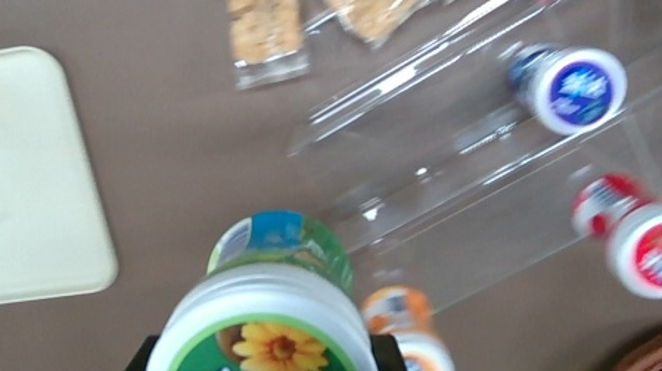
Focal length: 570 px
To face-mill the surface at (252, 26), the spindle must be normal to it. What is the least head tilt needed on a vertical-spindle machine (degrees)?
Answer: 27
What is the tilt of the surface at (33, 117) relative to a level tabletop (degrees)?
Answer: 1
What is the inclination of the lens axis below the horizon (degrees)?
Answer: 72
